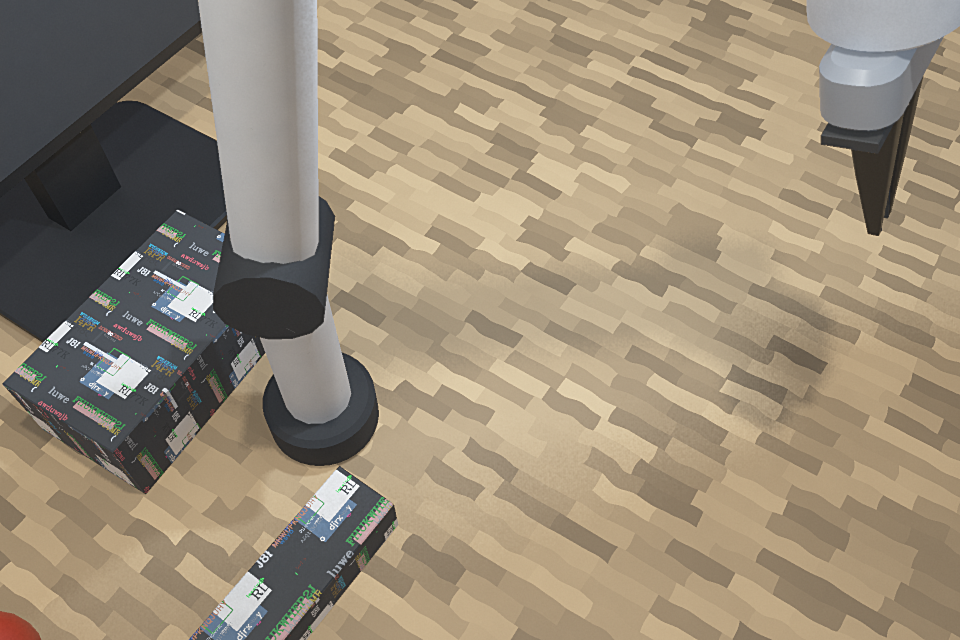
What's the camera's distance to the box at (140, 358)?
58.2 centimetres
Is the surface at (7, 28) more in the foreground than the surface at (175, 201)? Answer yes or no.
yes
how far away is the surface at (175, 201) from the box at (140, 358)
19.2 centimetres
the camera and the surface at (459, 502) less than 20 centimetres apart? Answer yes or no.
no
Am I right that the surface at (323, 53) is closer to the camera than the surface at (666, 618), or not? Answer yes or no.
no
